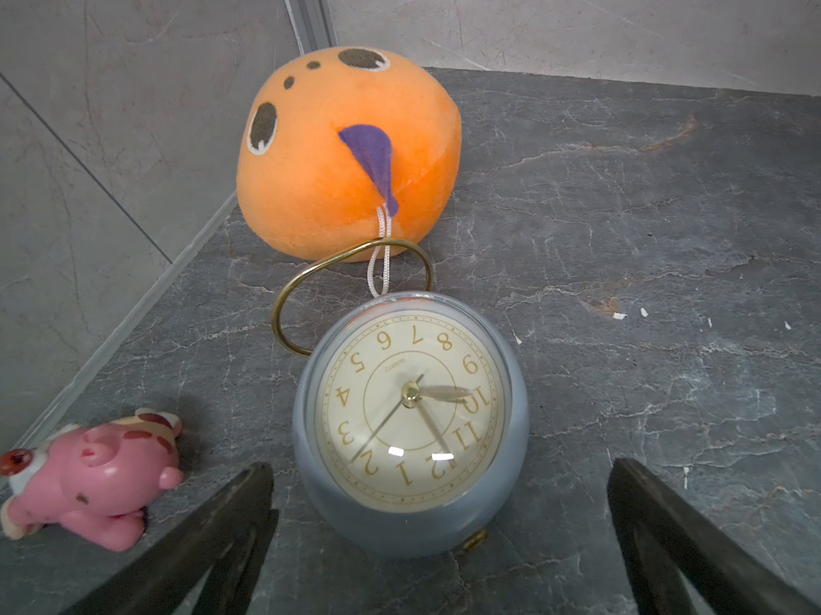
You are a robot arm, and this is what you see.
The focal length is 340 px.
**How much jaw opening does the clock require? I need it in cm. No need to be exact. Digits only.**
8

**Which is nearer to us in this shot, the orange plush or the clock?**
clock

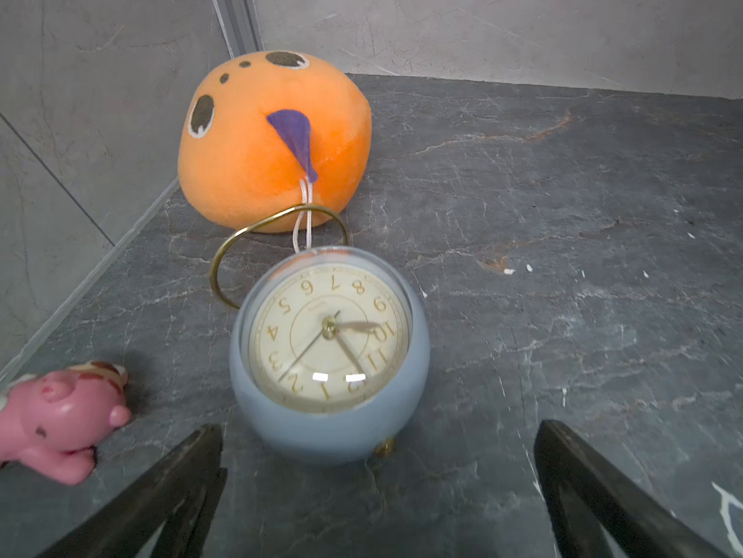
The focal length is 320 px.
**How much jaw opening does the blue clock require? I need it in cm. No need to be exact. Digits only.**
8

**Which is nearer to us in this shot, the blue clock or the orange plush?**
blue clock

